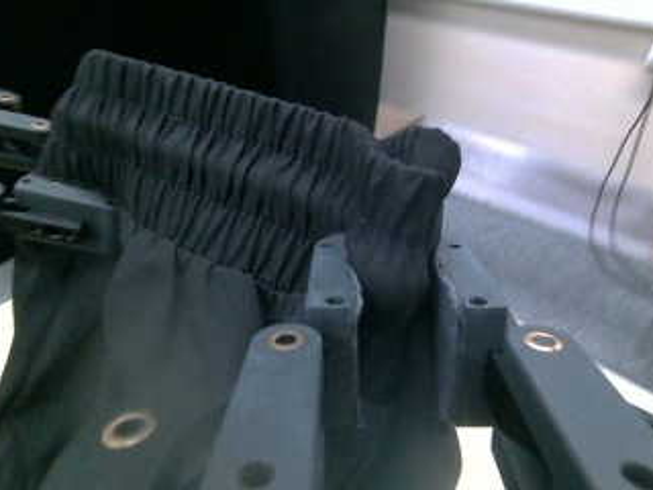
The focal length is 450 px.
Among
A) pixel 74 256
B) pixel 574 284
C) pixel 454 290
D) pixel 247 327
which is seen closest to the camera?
pixel 454 290

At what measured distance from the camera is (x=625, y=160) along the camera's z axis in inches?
50.16

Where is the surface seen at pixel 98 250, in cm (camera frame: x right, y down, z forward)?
(-8.2, 0.2, 16.5)

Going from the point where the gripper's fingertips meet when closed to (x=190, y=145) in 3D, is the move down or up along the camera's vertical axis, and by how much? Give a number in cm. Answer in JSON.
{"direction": "up", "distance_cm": 4.1}

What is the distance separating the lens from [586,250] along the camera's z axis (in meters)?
1.402

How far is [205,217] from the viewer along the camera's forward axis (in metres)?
0.158

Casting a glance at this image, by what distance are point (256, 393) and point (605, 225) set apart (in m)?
1.655

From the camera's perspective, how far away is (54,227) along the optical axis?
0.158 meters

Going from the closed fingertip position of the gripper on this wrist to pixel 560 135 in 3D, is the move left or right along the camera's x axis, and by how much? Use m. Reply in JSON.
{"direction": "right", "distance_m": 0.723}

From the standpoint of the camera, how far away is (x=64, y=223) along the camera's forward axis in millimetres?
157

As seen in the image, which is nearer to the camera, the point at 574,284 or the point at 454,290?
the point at 454,290

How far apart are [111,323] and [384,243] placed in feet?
0.298

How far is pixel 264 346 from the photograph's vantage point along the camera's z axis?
71 mm

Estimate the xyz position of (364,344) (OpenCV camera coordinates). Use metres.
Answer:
(0.008, 0.021, 0.094)

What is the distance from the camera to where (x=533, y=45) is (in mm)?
1266

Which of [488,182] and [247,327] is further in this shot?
[488,182]

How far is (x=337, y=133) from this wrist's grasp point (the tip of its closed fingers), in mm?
47

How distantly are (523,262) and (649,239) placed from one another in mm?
402

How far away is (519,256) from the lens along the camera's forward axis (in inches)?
55.32

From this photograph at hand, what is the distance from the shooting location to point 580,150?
4.400 ft

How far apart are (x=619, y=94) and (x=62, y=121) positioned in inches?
55.90

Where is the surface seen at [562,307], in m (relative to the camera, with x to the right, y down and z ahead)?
(0.678, 0.179, 1.237)

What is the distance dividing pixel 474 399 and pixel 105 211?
0.447 ft

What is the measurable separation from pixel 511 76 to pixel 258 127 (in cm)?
143.9

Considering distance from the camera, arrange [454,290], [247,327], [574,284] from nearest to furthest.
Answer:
1. [454,290]
2. [247,327]
3. [574,284]

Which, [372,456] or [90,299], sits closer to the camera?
[372,456]

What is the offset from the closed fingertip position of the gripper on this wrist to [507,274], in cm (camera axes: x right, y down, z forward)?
(54.7, 8.5, 123.7)
